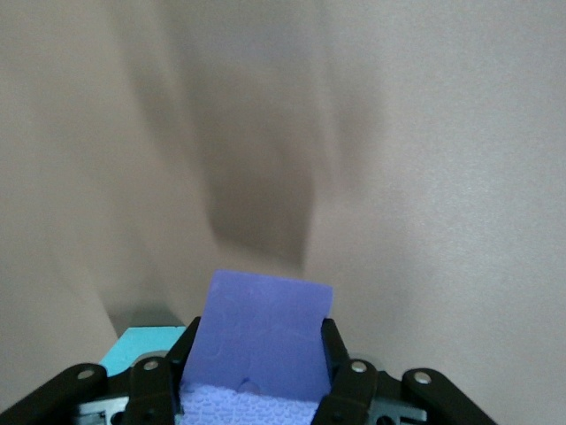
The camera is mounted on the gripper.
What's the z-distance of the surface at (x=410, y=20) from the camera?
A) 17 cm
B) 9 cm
A)
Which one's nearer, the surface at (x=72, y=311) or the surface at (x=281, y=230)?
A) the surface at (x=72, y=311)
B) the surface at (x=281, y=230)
B)
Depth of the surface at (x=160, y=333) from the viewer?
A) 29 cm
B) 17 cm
A)
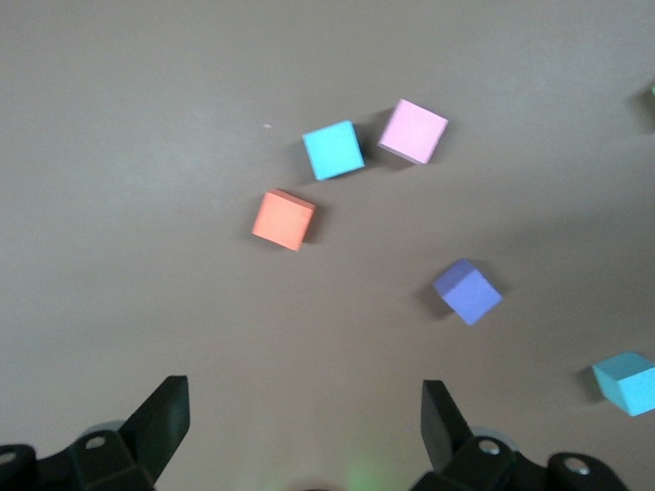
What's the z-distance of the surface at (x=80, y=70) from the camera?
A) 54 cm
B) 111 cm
A)
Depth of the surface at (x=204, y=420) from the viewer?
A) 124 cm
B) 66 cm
B)
